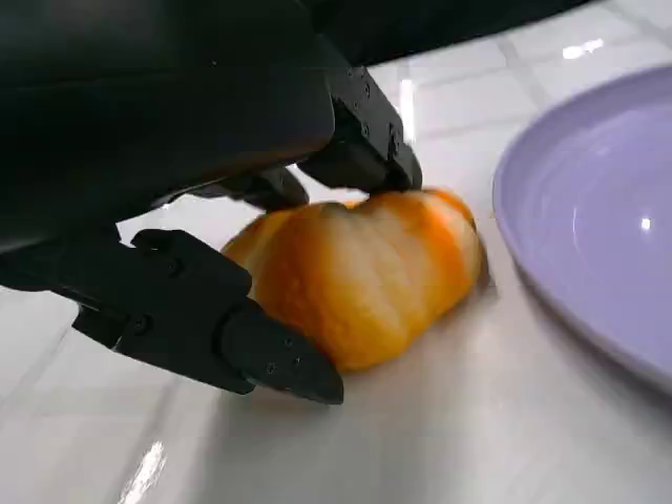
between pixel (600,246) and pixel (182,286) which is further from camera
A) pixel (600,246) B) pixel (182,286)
A) pixel (600,246)
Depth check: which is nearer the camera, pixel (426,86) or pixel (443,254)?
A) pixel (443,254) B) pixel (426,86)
A) pixel (443,254)
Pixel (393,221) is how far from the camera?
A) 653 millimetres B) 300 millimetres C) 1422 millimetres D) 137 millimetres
D) 137 millimetres
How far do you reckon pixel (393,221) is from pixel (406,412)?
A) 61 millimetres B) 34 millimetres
A) 61 millimetres
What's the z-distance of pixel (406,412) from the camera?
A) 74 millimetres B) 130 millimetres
B) 130 millimetres
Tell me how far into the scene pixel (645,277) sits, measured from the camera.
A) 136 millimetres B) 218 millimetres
A) 136 millimetres
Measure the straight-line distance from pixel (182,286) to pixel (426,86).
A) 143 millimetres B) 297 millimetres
B) 297 millimetres
